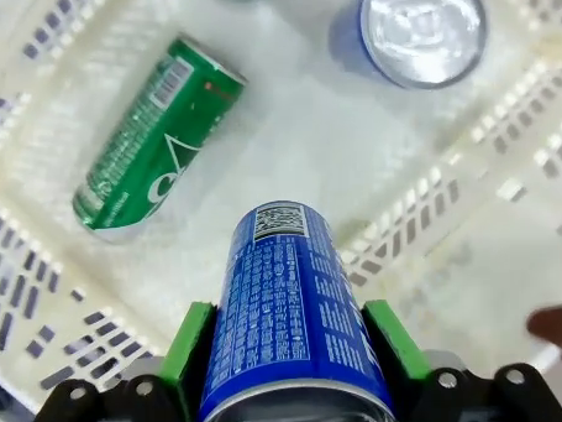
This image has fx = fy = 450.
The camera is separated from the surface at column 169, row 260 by 32.3 centimetres.
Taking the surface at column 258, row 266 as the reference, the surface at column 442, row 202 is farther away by 10.0 centimetres.
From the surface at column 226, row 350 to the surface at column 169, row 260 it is 22.2 centimetres.
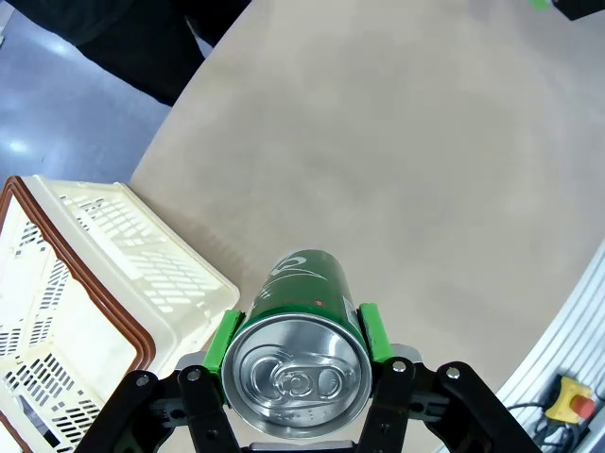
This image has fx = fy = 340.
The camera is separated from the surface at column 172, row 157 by 44.3 centimetres.
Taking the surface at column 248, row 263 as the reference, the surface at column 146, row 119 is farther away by 94.5 centimetres.
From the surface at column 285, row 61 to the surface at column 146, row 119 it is 121.7 centimetres.
